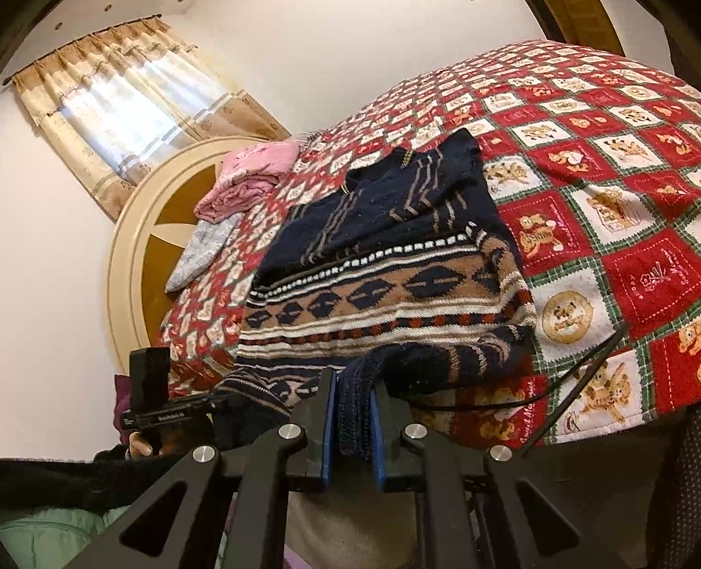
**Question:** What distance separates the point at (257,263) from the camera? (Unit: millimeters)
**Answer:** It's roughly 629 millimeters from the lens.

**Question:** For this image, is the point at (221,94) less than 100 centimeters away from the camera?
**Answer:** no

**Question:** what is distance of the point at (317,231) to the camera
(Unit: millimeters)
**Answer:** I'd say 448 millimeters.

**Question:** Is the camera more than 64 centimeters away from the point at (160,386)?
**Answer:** no

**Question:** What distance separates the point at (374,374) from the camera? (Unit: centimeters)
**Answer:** It's 10.5 centimeters away.

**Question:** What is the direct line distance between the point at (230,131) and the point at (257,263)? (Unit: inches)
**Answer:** I'd say 62.3 inches.

